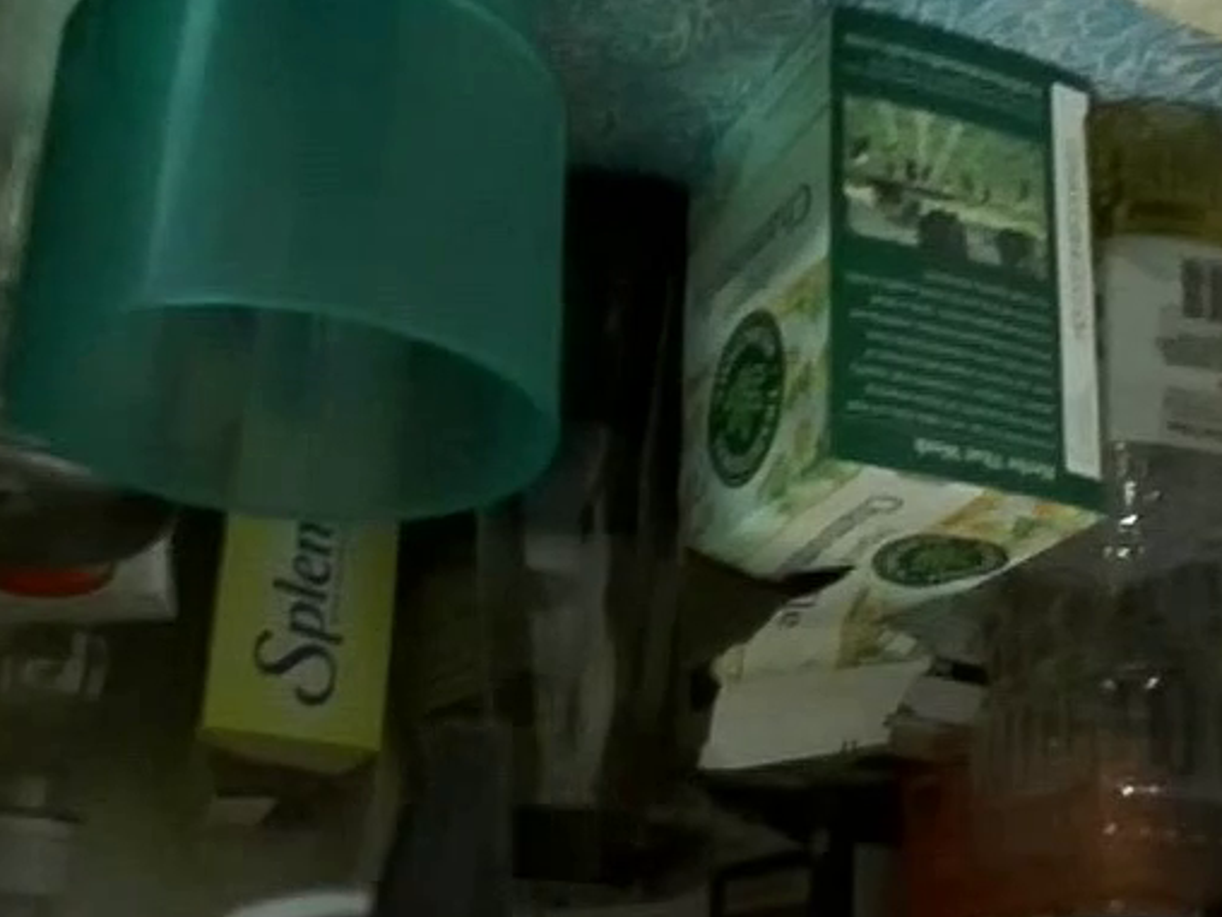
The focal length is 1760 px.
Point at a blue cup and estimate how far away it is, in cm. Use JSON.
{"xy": [292, 232], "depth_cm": 24.8}
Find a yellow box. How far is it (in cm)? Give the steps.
Location: (301, 631)
Edge pixels: (209, 634), (391, 652)
Size in pixels = √((391 − 209)² + (652 − 634)²) = 183 px
Physical size ≈ 4.8 cm
Depth = focal length × physical size / size in pixels = 1760 × 4.8 / 183 = 46.2 cm
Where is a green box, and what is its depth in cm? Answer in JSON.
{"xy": [963, 256], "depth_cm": 38.6}
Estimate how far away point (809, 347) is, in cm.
37.6
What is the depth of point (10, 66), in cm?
33.4
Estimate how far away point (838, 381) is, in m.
0.37
